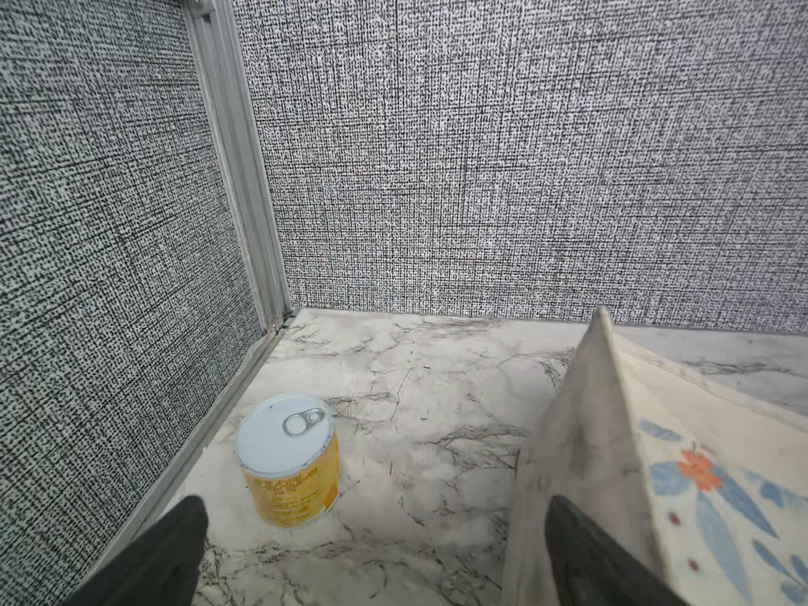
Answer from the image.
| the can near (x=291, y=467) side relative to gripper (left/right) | left |
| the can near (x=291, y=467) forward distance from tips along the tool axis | 0.102m |
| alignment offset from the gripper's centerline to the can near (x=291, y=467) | left by 0.051m, then down by 0.102m |
